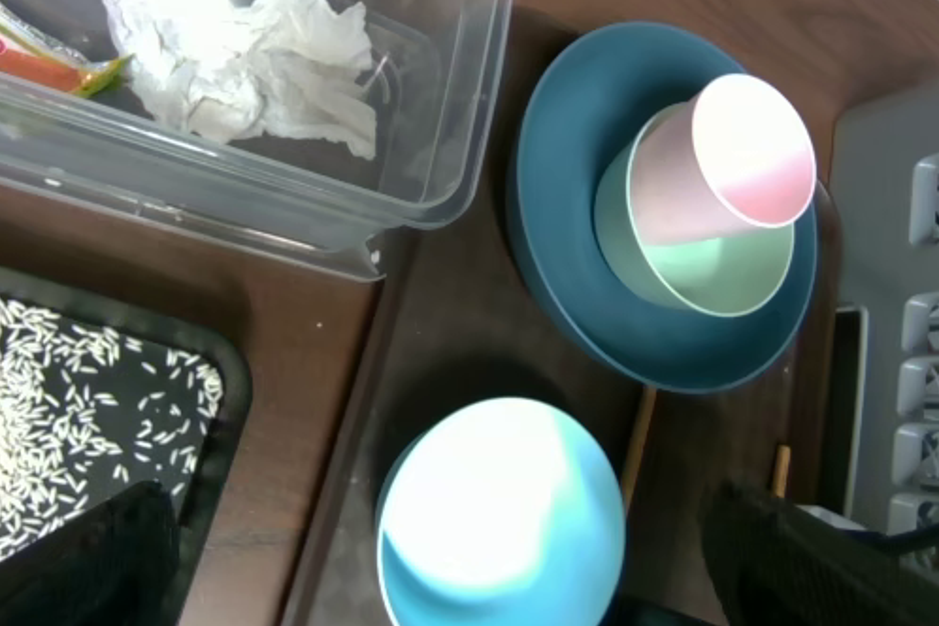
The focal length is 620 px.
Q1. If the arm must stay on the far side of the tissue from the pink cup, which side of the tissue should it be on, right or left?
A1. Left

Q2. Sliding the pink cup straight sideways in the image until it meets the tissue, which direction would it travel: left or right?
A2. Left

